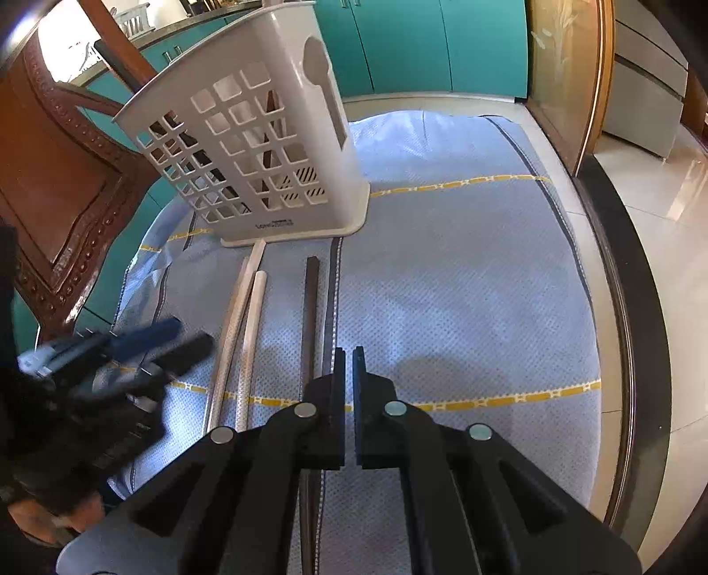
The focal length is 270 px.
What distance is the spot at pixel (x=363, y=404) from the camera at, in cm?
From where the picture was taken, the spot at pixel (x=363, y=404) is about 8.6 cm away.
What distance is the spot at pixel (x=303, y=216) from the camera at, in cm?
From where the picture was taken, the spot at pixel (x=303, y=216) is about 18.3 cm away.
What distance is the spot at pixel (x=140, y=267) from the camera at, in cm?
From where the picture was taken, the spot at pixel (x=140, y=267) is about 23.0 cm away.
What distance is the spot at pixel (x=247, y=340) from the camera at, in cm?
From where the picture was taken, the spot at pixel (x=247, y=340) is about 16.4 cm away.
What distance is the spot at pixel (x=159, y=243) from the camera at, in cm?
From where the picture was taken, the spot at pixel (x=159, y=243) is about 24.5 cm away.
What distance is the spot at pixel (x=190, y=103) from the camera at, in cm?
From where the picture was taken, the spot at pixel (x=190, y=103) is about 10.4 cm away.
